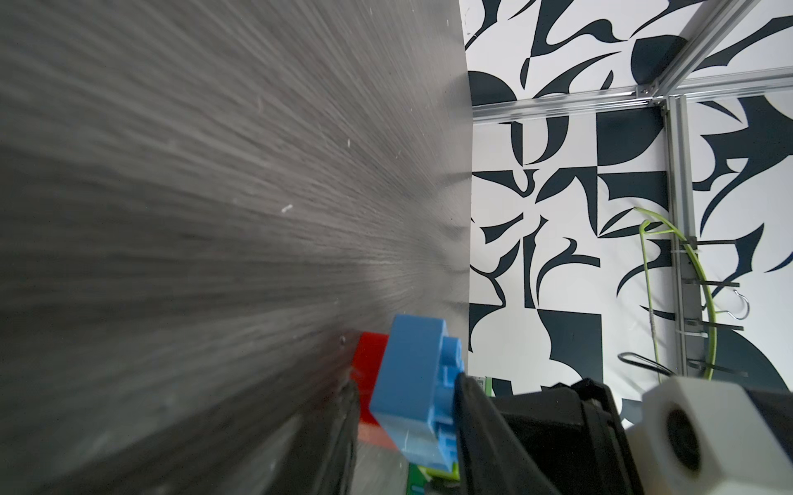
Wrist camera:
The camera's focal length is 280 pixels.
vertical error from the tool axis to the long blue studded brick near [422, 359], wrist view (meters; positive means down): -0.016
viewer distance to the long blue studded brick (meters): 0.088
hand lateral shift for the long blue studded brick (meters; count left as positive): -0.006
